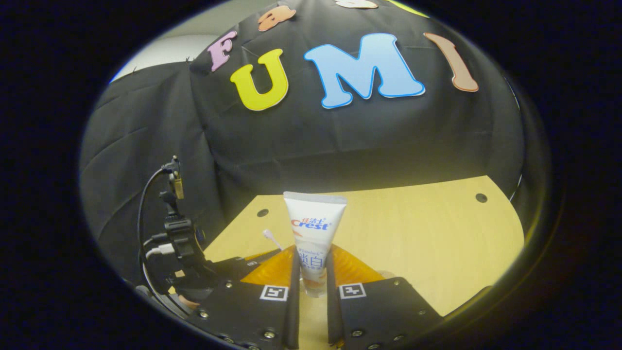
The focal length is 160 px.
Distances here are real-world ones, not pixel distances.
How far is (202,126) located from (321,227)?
116.9cm

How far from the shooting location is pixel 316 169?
648 millimetres

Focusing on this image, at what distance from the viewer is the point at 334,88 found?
1.550 ft

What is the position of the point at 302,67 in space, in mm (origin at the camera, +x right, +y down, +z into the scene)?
(-36, -508, 471)

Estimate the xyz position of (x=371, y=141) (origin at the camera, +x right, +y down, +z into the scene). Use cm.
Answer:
(20.6, -15.0, 50.4)

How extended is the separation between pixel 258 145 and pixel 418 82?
0.74 m

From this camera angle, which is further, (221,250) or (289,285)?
(221,250)

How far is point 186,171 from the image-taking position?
750mm

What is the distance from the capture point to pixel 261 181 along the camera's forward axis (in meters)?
0.80

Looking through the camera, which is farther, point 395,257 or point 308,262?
point 395,257

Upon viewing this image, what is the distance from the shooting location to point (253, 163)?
0.77 m

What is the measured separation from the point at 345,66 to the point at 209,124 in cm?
88.2

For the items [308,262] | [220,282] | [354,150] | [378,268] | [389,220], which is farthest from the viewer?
[354,150]

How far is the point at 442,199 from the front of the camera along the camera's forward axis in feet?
1.23

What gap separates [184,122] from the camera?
0.73 meters

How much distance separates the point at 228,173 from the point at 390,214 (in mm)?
927

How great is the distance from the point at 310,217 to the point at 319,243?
0.03 metres

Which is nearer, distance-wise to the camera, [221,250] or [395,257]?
[395,257]

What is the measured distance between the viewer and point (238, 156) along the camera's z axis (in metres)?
0.80

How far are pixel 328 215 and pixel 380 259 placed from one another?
1.029ft

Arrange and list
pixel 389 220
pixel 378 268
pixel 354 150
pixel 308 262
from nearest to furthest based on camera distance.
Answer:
pixel 308 262 → pixel 378 268 → pixel 389 220 → pixel 354 150

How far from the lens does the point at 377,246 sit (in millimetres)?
338

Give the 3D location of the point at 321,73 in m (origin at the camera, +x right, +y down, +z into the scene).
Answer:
(0.036, -0.452, 0.458)
